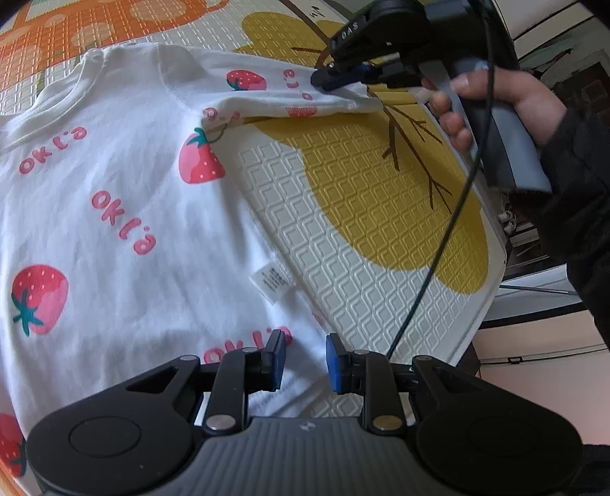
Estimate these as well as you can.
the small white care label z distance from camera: 15.3 centimeters
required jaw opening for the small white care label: 1.7 centimeters
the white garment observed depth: 12.5 centimeters
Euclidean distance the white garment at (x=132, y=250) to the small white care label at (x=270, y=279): 7.6 centimeters
